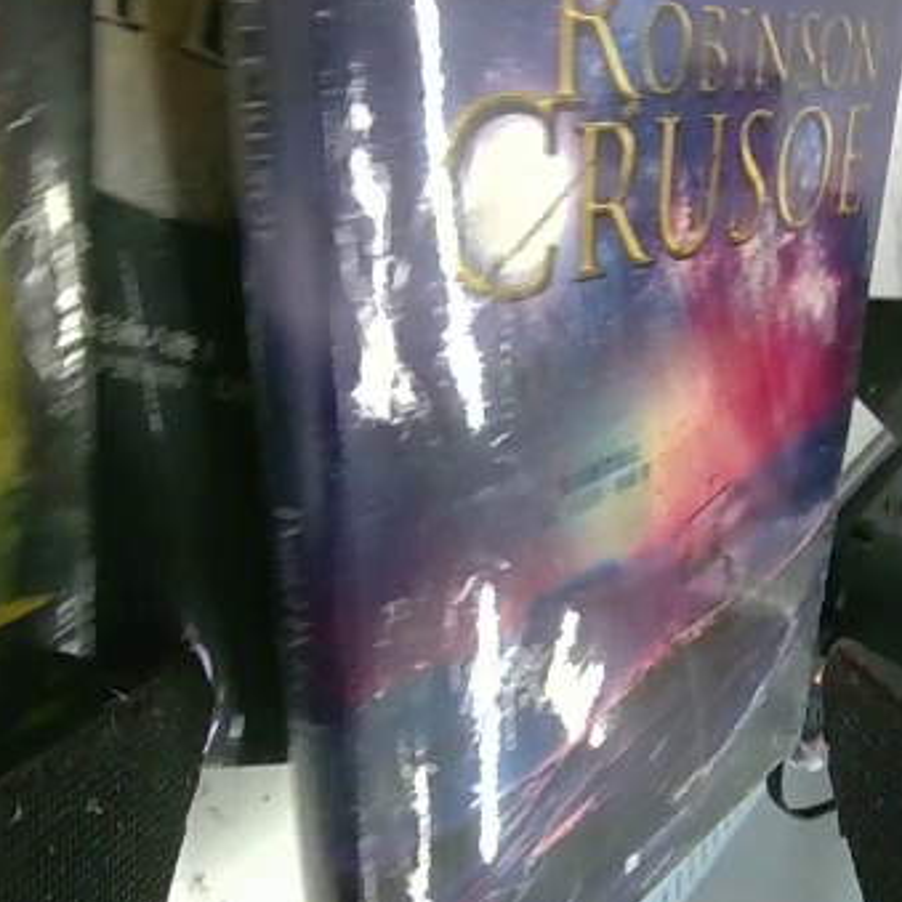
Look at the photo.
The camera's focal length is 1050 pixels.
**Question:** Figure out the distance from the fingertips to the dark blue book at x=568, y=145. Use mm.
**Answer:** 72

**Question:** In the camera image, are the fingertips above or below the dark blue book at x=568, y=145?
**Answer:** below

